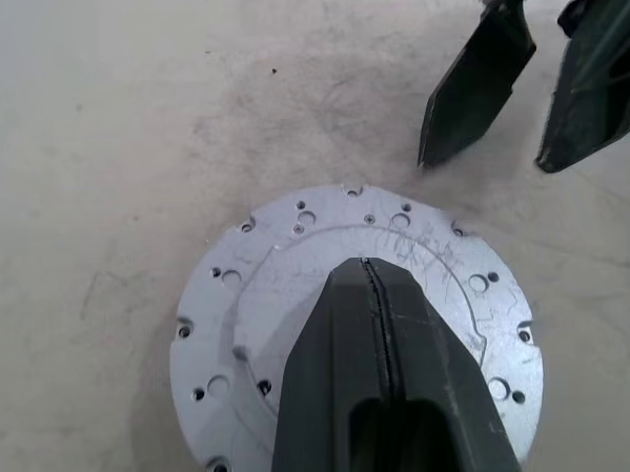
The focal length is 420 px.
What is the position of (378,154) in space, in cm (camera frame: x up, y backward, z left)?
(3.4, -17.1, -2.6)

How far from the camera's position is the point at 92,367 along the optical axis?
0.12 m

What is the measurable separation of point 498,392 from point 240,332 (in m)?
0.06

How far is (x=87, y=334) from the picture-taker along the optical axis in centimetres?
13.0

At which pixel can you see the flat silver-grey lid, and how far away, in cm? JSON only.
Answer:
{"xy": [303, 252], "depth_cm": 11.6}

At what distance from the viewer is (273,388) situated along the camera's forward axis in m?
0.09

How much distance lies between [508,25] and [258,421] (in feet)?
0.53

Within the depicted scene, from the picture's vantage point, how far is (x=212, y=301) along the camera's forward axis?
10.8 cm

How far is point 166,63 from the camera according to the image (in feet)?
0.65

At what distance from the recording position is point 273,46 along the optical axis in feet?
0.67

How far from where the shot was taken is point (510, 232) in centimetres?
15.4

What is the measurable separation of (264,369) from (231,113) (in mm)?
124

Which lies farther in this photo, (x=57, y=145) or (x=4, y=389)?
(x=57, y=145)

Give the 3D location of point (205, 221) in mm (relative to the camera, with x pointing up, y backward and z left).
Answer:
(5, -153, 40)

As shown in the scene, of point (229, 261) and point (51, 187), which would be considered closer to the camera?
point (229, 261)

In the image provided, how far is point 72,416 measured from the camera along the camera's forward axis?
11.8 centimetres

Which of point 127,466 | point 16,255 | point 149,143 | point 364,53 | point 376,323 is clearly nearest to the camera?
point 376,323

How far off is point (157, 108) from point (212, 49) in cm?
4.6
